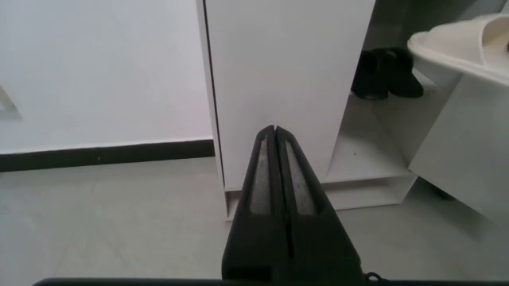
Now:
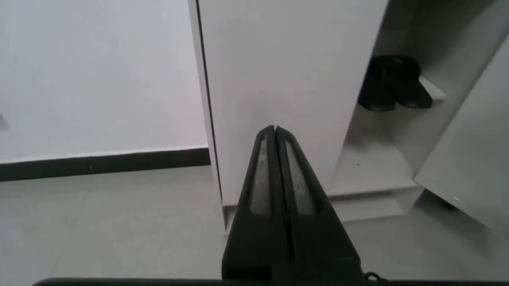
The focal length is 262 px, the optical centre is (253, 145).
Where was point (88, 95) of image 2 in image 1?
[97, 88]
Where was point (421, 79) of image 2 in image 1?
[414, 70]
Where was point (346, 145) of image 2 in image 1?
[341, 135]
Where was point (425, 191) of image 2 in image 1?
[418, 178]
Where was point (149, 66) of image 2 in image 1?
[156, 59]
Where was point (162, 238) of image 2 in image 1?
[168, 224]
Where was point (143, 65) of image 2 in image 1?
[150, 58]
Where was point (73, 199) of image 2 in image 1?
[82, 187]
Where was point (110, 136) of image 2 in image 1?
[118, 127]
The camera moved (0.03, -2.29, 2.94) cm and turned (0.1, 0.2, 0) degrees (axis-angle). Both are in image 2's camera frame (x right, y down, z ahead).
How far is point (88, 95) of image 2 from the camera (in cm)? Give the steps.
Match in image 1: (97, 88)
Lens distortion: small
With the camera's turn undone = (97, 88) rotated by (-0.1, -0.2, 0) degrees = (96, 88)
Shift in x = 96 - 88 = 8 px, too small to triangulate
Depth by eye ~ 59.5 cm
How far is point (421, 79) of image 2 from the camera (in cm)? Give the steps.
Match in image 1: (414, 70)
Lens distortion: small
With the camera's turn undone = (414, 70) rotated by (-0.1, -0.2, 0) degrees = (413, 71)
Shift in x = 413 - 421 = -8 px, too small to triangulate
Depth by eye ~ 53.6 cm
